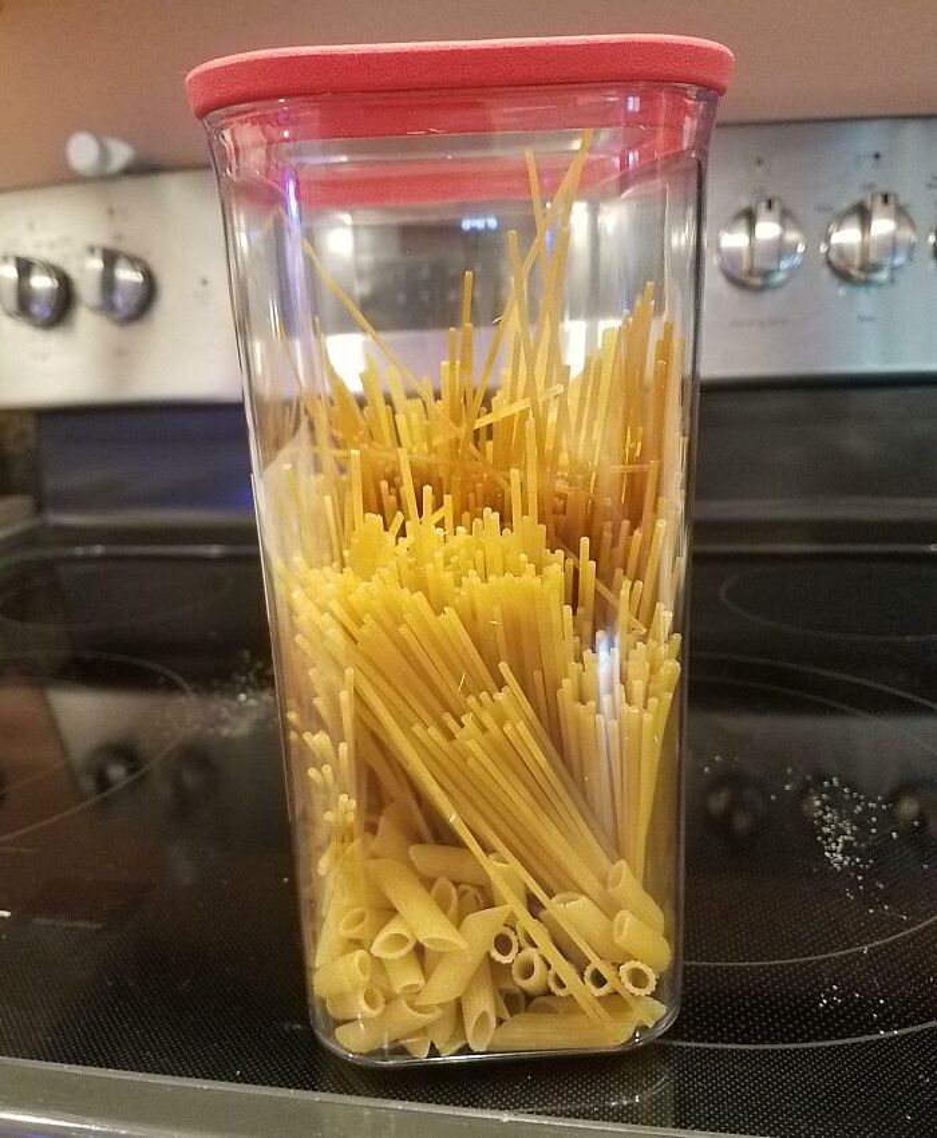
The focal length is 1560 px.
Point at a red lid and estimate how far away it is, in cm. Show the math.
Position in the image: (455, 68)
Endpoints: (186, 80), (728, 56)
Apparent size = sqrt((728 - 186)**2 + (80 - 56)**2) = 543 px
Real size ~ 14.3 cm
Distance from the camera = focal length * real size / apparent size = 1560 * 14.3 / 543 = 41.1 cm
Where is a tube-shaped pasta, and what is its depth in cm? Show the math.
Position in the image: (556, 1032)
Endpoints: (491, 1036), (629, 1032)
Apparent size = sqrt((629 - 491)**2 + (1036 - 1032)**2) = 138 px
Real size ~ 4.0 cm
Distance from the camera = focal length * real size / apparent size = 1560 * 4.0 / 138 = 45.2 cm
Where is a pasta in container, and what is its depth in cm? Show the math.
Position in the image: (477, 518)
Endpoints: (453, 44), (493, 1048)
Apparent size = sqrt((493 - 453)**2 + (1048 - 44)**2) = 1005 px
Real size ~ 29.4 cm
Distance from the camera = focal length * real size / apparent size = 1560 * 29.4 / 1005 = 45.6 cm
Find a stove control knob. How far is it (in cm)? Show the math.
Position in the image: (760, 245)
Endpoints: (735, 283), (785, 209)
Apparent size = sqrt((785 - 735)**2 + (283 - 209)**2) = 89 px
Real size ~ 4.3 cm
Distance from the camera = focal length * real size / apparent size = 1560 * 4.3 / 89 = 75.4 cm
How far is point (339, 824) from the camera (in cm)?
46.5
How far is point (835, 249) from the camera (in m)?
0.74
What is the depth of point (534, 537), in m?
0.44
